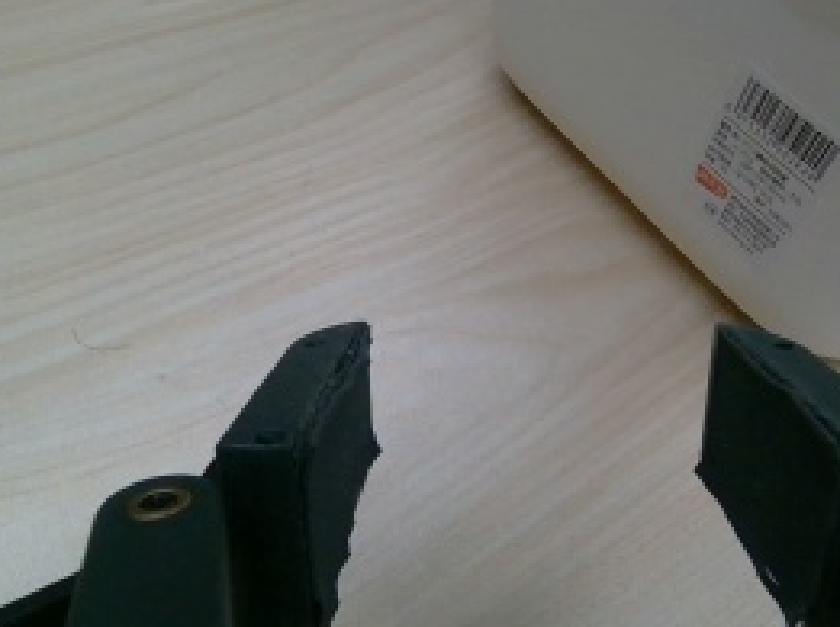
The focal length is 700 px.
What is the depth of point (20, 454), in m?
0.151
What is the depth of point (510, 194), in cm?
20.8
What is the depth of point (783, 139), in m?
0.142
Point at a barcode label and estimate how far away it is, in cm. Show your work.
Location: (796, 139)
Endpoints: (742, 96), (830, 166)
Size in pixels = √((830 − 742)² + (166 − 96)²) = 112 px
True size ≈ 2.3 cm
Distance from the camera = focal length × true size ÷ size in pixels = 700 × 2.3 ÷ 112 = 14.4 cm
